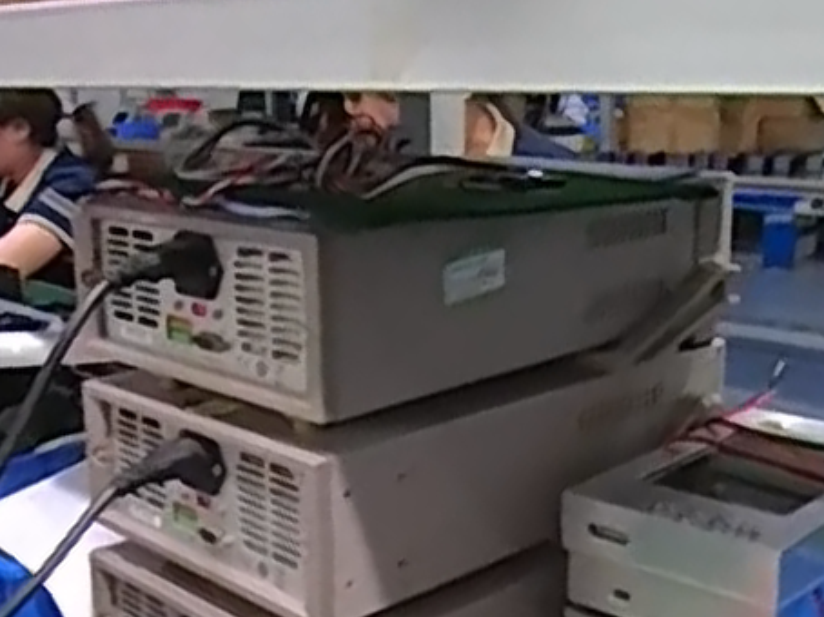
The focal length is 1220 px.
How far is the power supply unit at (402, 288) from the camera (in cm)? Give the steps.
Endpoints: (83, 263), (722, 251)
True size ≈ 37.7 cm
Size in pixels = √((722 − 83)² + (263 − 251)²) = 639 px
Depth = focal length × true size / size in pixels = 1220 × 37.7 / 639 = 72.0 cm
